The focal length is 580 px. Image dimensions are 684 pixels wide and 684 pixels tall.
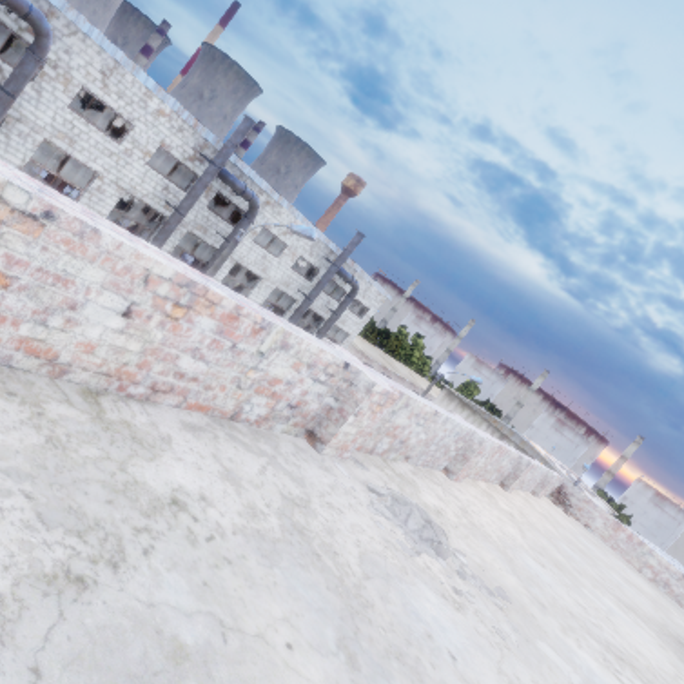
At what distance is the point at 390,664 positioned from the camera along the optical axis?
9.81ft

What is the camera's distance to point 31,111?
19.6m

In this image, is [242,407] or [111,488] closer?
[111,488]

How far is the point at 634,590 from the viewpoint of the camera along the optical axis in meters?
14.0

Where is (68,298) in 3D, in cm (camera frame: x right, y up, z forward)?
(-130, 21, 259)

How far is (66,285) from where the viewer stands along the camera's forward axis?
254cm

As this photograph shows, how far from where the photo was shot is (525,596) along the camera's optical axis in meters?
6.23

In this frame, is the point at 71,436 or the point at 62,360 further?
the point at 62,360

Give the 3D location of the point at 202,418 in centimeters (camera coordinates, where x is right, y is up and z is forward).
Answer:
(-96, -50, 389)

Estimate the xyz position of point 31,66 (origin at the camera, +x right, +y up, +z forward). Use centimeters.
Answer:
(-1044, 927, 1755)

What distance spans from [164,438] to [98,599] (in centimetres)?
138

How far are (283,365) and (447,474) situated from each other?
561cm

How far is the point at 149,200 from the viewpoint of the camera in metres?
25.7

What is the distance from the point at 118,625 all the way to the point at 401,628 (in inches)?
78.3

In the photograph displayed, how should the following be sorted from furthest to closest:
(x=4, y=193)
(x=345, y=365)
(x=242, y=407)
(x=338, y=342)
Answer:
(x=338, y=342), (x=345, y=365), (x=242, y=407), (x=4, y=193)

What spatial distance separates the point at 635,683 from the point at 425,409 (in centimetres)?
320

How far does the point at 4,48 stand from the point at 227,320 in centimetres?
4009

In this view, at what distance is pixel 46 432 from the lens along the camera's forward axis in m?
2.40

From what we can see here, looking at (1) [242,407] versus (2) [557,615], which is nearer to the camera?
(1) [242,407]

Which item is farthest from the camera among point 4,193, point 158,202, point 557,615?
point 158,202

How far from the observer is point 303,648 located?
2.54 meters

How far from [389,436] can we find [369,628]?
3691 mm

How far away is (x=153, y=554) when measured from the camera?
7.48 feet
